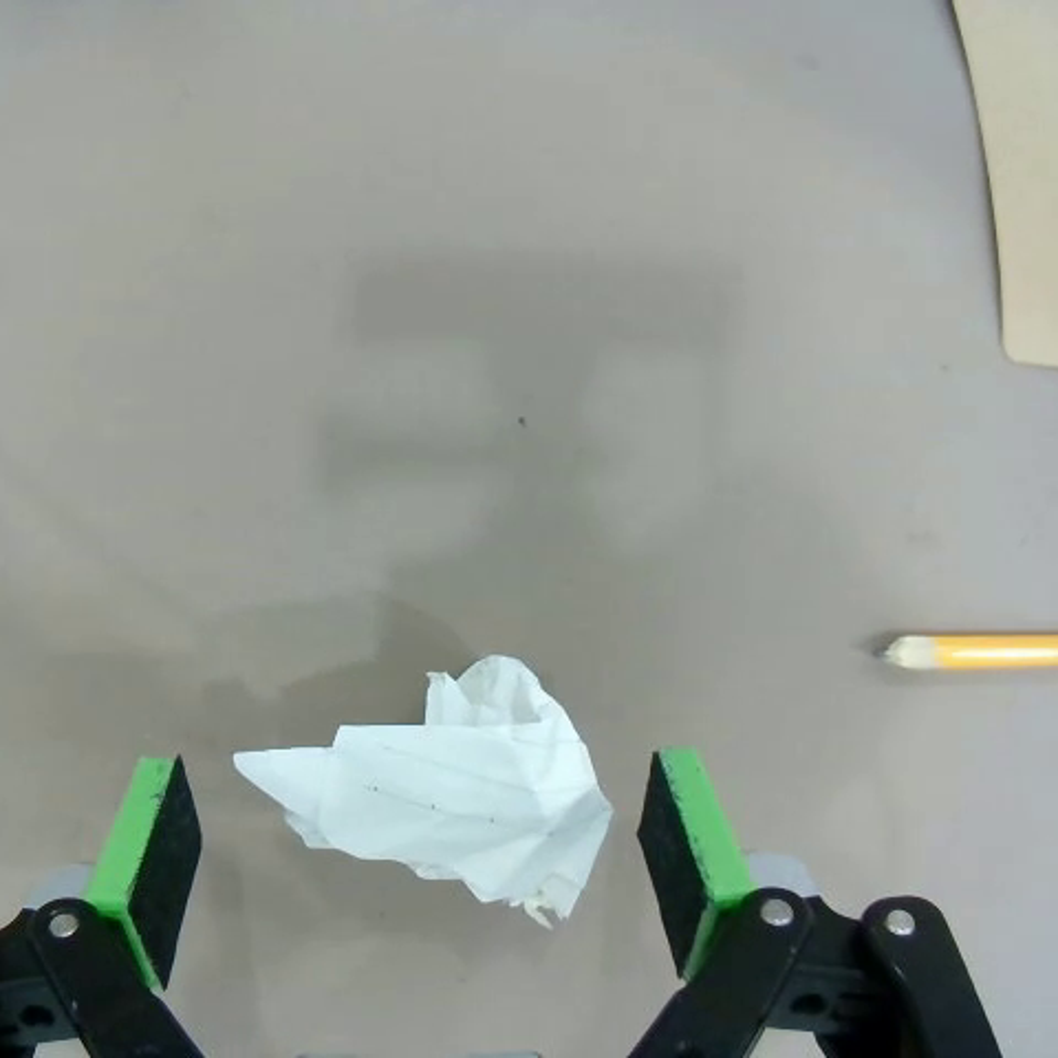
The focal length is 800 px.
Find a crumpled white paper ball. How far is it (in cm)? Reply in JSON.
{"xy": [446, 794], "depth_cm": 12.3}
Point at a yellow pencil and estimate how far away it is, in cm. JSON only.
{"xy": [1017, 651], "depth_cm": 15.4}
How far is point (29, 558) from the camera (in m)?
0.166
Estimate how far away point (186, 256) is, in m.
0.157
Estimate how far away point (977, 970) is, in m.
0.170
